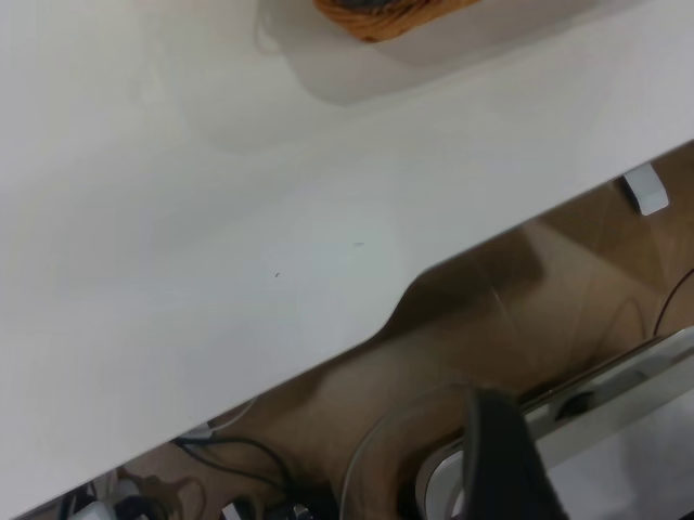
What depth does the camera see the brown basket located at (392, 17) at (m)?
Around 0.401 m

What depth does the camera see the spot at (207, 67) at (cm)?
Around 47.1 cm

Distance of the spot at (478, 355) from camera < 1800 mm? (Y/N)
Y

